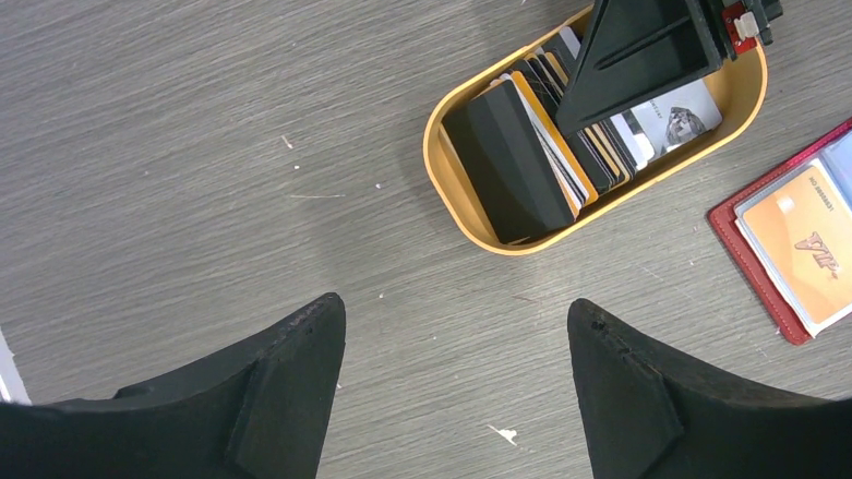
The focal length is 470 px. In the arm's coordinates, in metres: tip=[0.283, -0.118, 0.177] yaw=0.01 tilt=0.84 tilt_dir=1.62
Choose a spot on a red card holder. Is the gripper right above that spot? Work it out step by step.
Red card holder: pixel (721, 216)
Spot straight below the gripper: (470, 263)
Offset right in the picture ≈ 0.159 m
Offset up in the picture ≈ 0.030 m
Picture right, in the arm's axes = (cos(yaw), sin(yaw)) = (cos(0.01), sin(0.01)) = (1.000, 0.010)
Picture up, in the arm's axes = (-sin(yaw), cos(yaw)) = (-0.010, 1.000)
Move = offset right · picture right + offset up · picture up = 0.159 · (1.000, 0.010) + 0.030 · (-0.010, 1.000) = (0.159, 0.032) m
New position = tip + move = (0.283, -0.118) + (0.159, 0.032) = (0.442, -0.086) m
Length of the move = √(0.159² + 0.032²) = 0.162 m
Lined up (within 0.02 m)? 0.162 ≥ 0.02, so no
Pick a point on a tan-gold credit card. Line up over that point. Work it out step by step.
Tan-gold credit card: pixel (811, 238)
Spot straight below the gripper: (470, 263)
Offset right in the picture ≈ 0.211 m
Offset up in the picture ≈ 0.017 m
Picture right, in the arm's axes = (cos(yaw), sin(yaw)) = (cos(0.01), sin(0.01)) = (1.000, 0.010)
Picture up, in the arm's axes = (-sin(yaw), cos(yaw)) = (-0.010, 1.000)
Move = offset right · picture right + offset up · picture up = 0.211 · (1.000, 0.010) + 0.017 · (-0.010, 1.000) = (0.211, 0.019) m
New position = tip + move = (0.283, -0.118) + (0.211, 0.019) = (0.494, -0.099) m
Length of the move = √(0.211² + 0.019²) = 0.212 m
Already lined up (within 0.02 m)? 0.212 ≥ 0.02, so no
